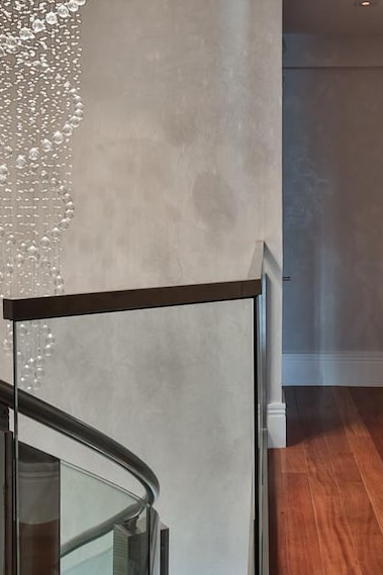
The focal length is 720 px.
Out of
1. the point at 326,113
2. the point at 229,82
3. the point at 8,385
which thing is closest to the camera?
the point at 8,385

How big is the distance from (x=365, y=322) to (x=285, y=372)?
724 millimetres

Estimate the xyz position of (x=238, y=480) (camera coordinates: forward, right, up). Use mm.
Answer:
(2167, 141, -563)

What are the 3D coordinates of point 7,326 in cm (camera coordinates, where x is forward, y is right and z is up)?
(411, -102, -21)

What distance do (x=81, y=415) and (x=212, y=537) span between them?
0.90 meters

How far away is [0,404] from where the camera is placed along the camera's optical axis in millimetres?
1328

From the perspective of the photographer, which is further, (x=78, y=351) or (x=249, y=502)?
(x=249, y=502)

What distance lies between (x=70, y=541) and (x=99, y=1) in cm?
343

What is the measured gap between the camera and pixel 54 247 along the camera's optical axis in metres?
4.21

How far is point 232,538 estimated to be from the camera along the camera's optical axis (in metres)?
2.21

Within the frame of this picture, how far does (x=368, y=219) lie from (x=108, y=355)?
4356mm

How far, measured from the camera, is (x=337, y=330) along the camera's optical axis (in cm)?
557

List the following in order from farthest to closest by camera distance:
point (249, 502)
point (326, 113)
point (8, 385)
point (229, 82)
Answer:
point (326, 113), point (229, 82), point (249, 502), point (8, 385)

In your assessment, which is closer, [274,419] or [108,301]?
[108,301]

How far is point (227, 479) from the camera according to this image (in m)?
2.11

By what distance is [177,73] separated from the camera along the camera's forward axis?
4092 mm

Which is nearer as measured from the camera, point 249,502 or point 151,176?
point 249,502

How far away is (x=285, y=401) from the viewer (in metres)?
5.10

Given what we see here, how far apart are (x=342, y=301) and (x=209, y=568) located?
3.65 m

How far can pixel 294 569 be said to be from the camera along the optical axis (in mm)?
2768

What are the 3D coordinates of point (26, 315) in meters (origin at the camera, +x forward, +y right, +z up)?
(1.26, -0.28, -0.05)

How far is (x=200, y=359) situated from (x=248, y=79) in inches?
102

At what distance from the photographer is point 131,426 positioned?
156cm
